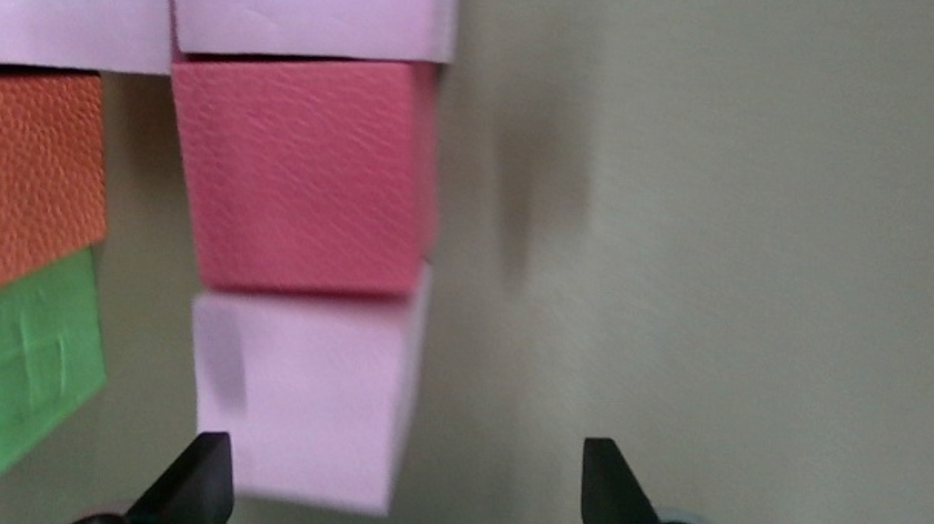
### Would packing the cube at pixel (x=26, y=352) away shrink the tally of items right of the gripper in the camera's view?
no

### With a horizontal ruler's zero at the left edge of the photo, which has the larger reading, the pink block at pixel (x=306, y=378) or the orange block at pixel (x=26, y=129)?
the pink block

### Would choosing the pink block at pixel (x=306, y=378) be an error if the request was for whichever of the pink block at pixel (x=306, y=378) and the orange block at pixel (x=26, y=129) is further right in the image?
no

### Turning the photo upside down by flipping it top to bottom, on which side would the cube at pixel (x=26, y=352) appear, left or right?
left

### If a loop walks image rows from top to bottom, which of the orange block at pixel (x=26, y=129) or the cube at pixel (x=26, y=352) does it hit first?
the orange block

### With y growing downward, would a filter keeping objects whose y is greater than the y of the orange block at pixel (x=26, y=129) keep the pink block at pixel (x=306, y=378)?
yes

